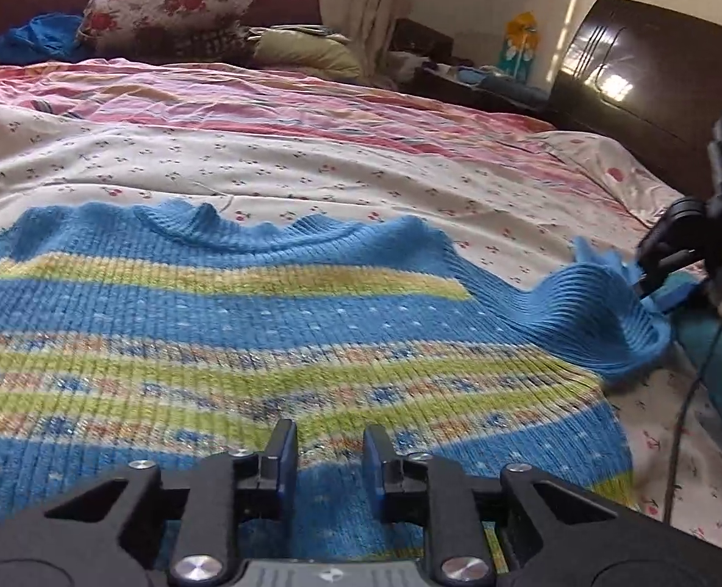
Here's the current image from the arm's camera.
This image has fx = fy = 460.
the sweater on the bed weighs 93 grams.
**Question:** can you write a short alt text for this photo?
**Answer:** a robot gripper faces a knitted sweater laid out on a bed, with another gripper at the right by its sleeve.

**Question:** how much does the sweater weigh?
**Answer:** 93 grams

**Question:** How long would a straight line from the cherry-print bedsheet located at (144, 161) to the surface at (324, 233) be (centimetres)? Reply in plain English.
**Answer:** 20.5 cm

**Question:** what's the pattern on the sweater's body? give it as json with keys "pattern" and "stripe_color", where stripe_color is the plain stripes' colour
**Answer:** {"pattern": "horizontal stripes", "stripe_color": "yellow-green"}

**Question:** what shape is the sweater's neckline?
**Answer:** it's a rounded, curved crew-style neckline.

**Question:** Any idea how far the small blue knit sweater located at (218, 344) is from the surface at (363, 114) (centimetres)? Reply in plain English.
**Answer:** Estimated: 62.7 cm.

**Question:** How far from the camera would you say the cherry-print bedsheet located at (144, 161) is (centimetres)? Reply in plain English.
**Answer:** 36.9 cm, roughly.

